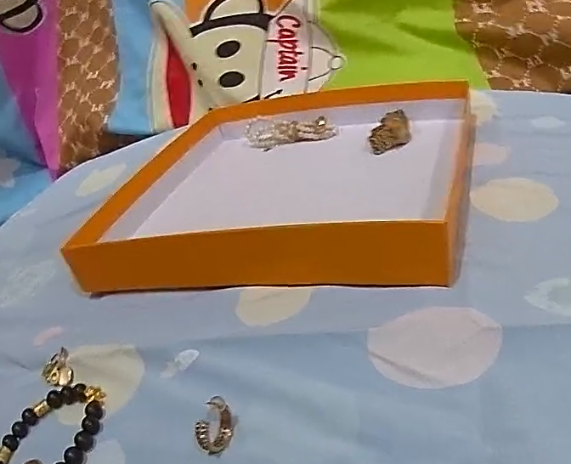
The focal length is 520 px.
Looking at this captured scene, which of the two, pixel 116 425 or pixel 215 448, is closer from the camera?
pixel 215 448

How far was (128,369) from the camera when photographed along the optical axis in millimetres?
226

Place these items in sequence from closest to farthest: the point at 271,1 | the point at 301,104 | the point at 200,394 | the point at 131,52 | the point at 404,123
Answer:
the point at 200,394 → the point at 404,123 → the point at 301,104 → the point at 271,1 → the point at 131,52

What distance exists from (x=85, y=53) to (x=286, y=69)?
30.3cm

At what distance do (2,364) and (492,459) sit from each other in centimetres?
26.5

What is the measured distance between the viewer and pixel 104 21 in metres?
0.627

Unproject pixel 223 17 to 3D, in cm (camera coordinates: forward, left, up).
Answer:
(54.8, 7.1, 24.1)

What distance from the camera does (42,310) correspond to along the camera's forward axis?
0.999 feet

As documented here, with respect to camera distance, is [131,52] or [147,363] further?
[131,52]

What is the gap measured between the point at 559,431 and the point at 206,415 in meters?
0.126

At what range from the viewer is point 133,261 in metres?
0.264

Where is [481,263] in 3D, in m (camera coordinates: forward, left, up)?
(0.220, -0.085, -0.011)

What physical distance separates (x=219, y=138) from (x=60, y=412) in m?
0.280

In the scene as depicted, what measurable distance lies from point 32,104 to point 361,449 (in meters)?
0.703

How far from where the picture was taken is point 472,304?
19.9cm

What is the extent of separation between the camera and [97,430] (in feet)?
0.652

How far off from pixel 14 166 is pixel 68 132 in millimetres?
111

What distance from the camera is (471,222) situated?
250mm

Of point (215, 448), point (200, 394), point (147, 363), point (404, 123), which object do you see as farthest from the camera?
point (404, 123)

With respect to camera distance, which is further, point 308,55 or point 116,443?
point 308,55

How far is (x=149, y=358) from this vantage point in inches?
8.92

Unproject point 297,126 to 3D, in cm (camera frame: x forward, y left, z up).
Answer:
(39.8, -0.8, 8.2)

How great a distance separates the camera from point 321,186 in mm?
326
